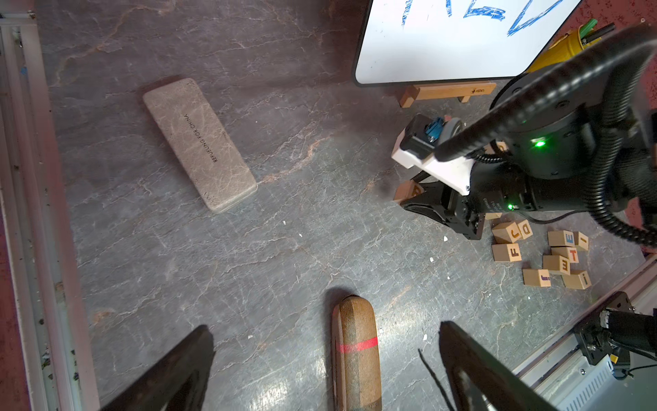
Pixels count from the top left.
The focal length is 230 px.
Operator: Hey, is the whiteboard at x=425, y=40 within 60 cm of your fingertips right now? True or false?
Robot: true
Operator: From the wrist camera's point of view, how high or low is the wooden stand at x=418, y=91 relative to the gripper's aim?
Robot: 7.0 cm up relative to the gripper axis.
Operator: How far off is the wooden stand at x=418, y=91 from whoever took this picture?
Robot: Somewhere near 38.7 cm.
